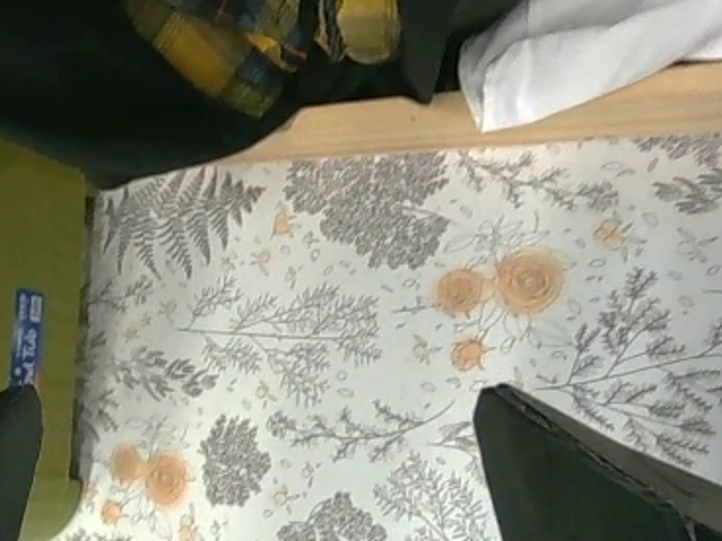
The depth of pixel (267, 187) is 56 cm.
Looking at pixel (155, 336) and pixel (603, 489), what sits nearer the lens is pixel (603, 489).
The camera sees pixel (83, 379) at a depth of 60 cm.
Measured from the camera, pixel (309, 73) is 50 cm away.
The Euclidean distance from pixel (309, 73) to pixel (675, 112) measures 22 cm.
